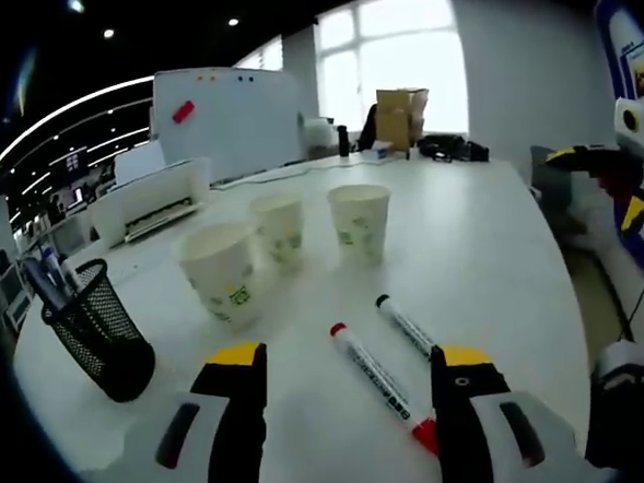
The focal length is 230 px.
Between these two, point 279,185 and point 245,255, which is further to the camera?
point 279,185

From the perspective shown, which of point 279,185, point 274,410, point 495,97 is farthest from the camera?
point 495,97

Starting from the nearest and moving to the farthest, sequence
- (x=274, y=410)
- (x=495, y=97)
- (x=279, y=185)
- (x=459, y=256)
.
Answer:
(x=274, y=410)
(x=459, y=256)
(x=279, y=185)
(x=495, y=97)

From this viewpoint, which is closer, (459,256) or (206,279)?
(206,279)

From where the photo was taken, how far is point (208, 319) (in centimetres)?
20.6

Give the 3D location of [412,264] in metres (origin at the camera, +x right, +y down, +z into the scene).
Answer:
(0.105, 0.028, 0.253)

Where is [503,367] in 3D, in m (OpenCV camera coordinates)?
(0.130, 0.094, 0.109)

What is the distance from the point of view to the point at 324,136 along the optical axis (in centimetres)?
220.4

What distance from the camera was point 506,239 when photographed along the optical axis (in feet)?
0.871

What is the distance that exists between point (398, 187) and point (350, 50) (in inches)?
98.80

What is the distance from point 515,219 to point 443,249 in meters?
0.222

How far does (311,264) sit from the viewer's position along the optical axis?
0.924 feet

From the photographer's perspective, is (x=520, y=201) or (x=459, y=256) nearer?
(x=459, y=256)

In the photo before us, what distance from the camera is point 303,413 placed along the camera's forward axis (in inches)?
4.59

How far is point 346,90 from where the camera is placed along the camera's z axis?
2.306 m

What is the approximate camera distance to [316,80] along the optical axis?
244.5cm

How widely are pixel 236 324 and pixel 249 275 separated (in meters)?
0.047

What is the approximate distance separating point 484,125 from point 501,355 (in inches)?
85.38

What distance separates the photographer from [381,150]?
1.240 metres

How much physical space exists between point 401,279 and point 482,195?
0.431 metres

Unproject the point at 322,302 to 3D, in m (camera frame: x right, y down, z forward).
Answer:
(0.000, 0.058, 0.218)

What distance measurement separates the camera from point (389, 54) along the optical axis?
68.09 inches

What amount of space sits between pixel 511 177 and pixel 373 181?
590mm
